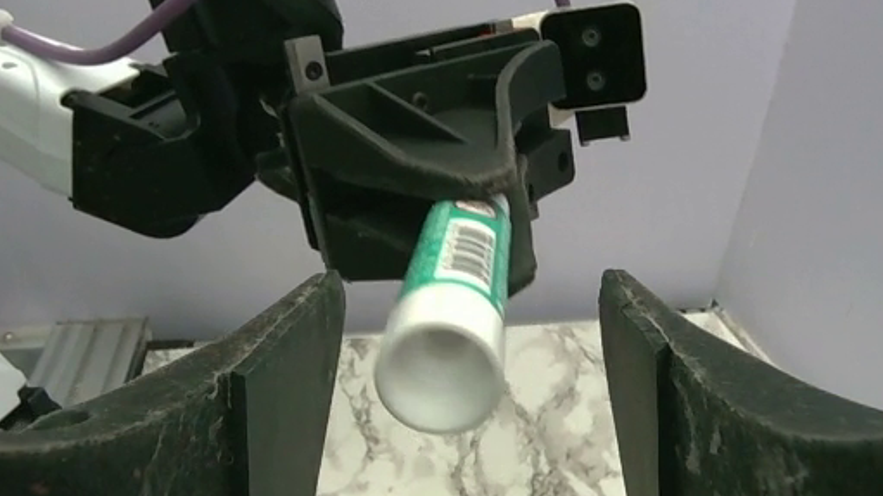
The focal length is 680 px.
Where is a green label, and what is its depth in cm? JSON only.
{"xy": [462, 249], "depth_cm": 12.2}
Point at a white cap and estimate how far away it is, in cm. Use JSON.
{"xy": [439, 365], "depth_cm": 10.0}
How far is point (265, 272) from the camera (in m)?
0.79
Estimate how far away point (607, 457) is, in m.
0.68
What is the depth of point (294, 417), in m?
0.11
